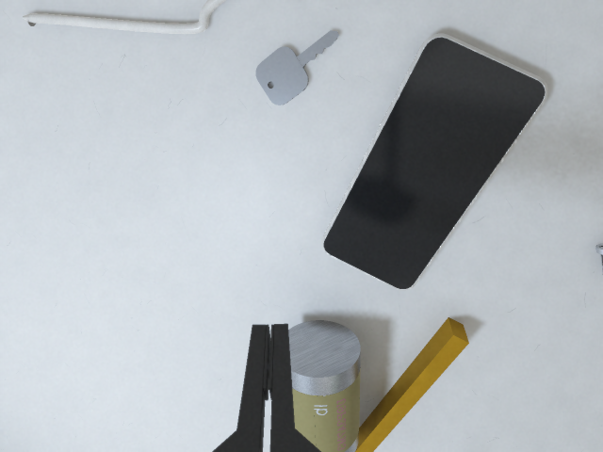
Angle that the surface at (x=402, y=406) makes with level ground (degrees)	0°
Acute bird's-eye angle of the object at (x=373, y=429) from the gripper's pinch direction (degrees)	66°
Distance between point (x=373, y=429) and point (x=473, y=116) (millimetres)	239 mm
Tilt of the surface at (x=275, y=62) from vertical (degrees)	90°
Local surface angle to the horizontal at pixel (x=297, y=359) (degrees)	90°
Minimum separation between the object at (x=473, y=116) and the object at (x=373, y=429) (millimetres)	37 mm
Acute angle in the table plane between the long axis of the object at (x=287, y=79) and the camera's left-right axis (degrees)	34°
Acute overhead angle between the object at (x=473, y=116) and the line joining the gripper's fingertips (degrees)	66°
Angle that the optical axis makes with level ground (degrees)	65°
